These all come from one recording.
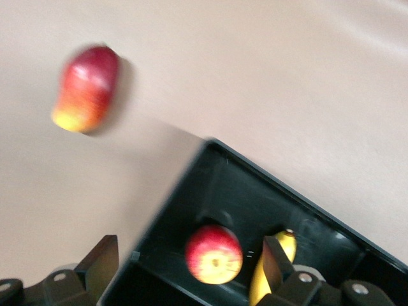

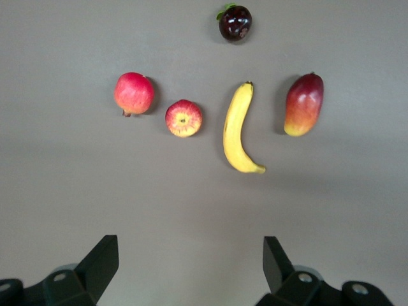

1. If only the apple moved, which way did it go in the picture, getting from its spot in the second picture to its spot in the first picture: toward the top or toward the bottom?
toward the bottom
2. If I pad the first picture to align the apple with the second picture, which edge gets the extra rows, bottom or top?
bottom
